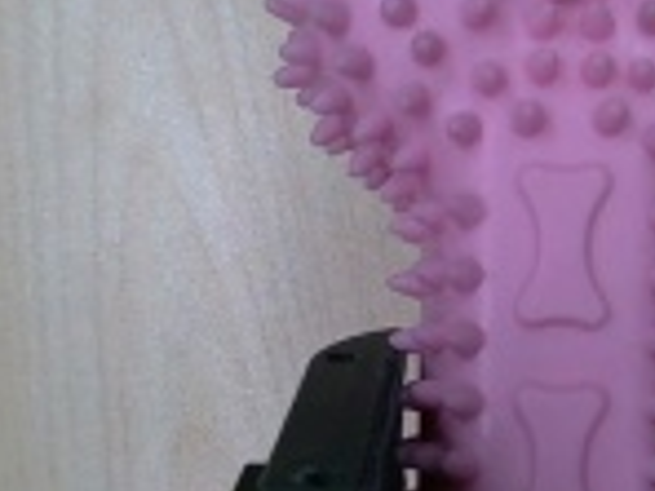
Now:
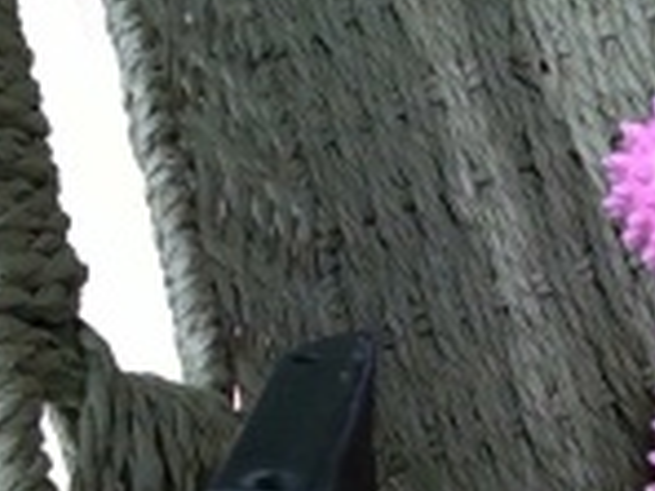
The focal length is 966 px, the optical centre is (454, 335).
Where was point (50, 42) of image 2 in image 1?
out of view
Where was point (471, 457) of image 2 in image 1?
out of view
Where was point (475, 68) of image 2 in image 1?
out of view
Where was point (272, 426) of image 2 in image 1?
on the gripper
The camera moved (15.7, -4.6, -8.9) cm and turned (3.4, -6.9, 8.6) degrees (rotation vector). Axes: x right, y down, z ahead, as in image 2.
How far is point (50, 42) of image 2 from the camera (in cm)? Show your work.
Match in image 1: out of view, so can't triangulate
Depth by eye: about 23.6 cm
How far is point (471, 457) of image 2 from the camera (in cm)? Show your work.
Match in image 1: out of view, so can't triangulate
Depth by eye: about 19.5 cm
